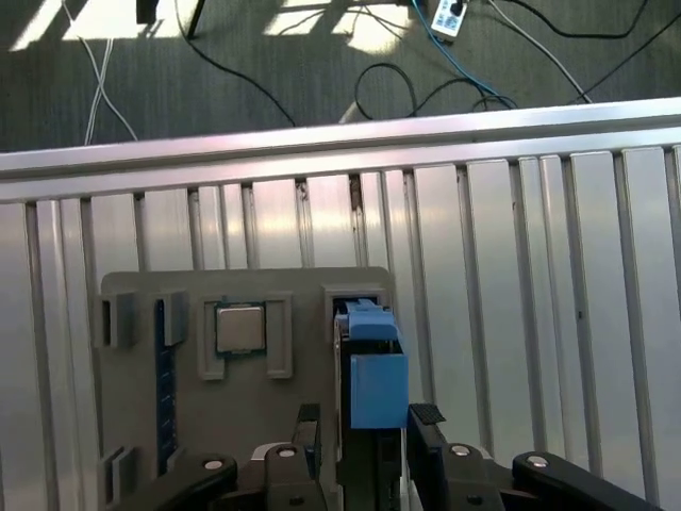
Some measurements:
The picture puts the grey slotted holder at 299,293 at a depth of 30 centimeters.
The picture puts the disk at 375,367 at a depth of 14 centimeters.
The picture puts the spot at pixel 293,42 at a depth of 116 centimeters.
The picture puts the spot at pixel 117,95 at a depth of 116 centimeters.
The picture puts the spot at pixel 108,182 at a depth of 31 centimeters.
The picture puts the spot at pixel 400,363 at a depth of 14 centimeters.
